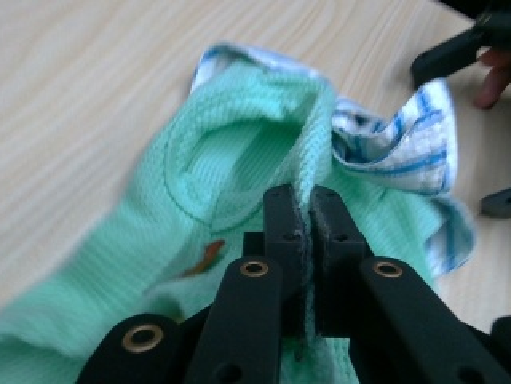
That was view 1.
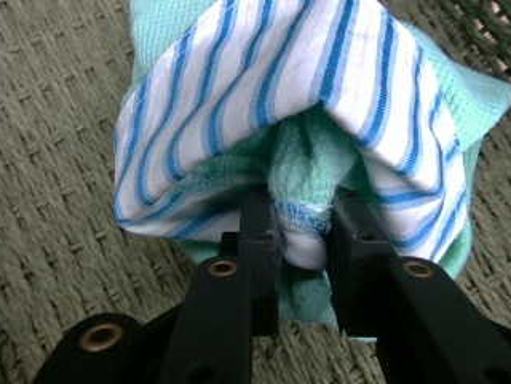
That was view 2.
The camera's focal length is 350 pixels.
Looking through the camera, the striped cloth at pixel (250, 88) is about 8 cm away.
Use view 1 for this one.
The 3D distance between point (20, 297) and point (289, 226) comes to 10 cm.
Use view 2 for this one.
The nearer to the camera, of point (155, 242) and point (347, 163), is point (347, 163).
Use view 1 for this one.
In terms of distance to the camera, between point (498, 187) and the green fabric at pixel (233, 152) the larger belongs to point (498, 187).
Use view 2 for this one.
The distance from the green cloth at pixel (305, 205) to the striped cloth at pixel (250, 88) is 3 cm.
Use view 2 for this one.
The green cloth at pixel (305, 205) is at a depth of 9 cm.
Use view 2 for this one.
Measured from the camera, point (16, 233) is 15 cm away.
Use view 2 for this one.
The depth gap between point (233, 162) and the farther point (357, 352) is 5 cm.
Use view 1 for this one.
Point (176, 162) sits 14 cm from the camera.
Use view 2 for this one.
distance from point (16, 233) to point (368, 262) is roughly 14 cm
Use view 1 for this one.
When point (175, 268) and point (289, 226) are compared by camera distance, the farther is point (175, 268).
